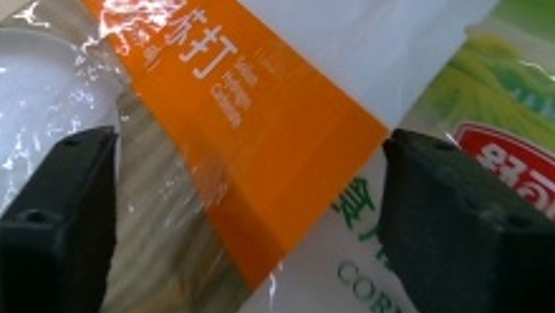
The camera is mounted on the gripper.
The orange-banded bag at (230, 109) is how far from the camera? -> About 13.0 centimeters
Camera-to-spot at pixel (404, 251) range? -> About 9.8 centimeters
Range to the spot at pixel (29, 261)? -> About 6.6 centimeters
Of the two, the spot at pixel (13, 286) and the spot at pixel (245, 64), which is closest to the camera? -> The spot at pixel (13, 286)
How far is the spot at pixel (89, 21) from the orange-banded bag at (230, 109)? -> About 6.2 centimeters
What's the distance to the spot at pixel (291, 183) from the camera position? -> About 9.7 centimeters
